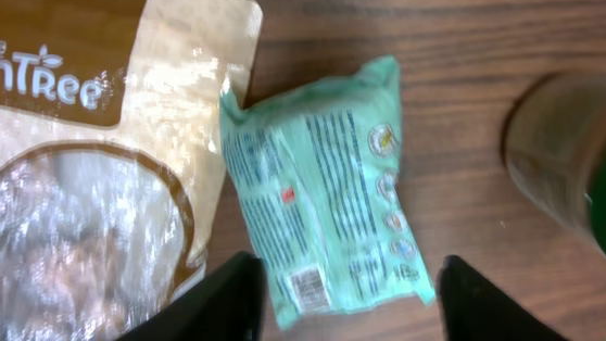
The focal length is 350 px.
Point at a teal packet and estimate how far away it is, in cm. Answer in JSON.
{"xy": [312, 143], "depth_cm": 13.4}
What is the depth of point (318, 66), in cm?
15.6
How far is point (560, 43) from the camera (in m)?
0.159
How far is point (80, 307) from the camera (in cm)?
14.5
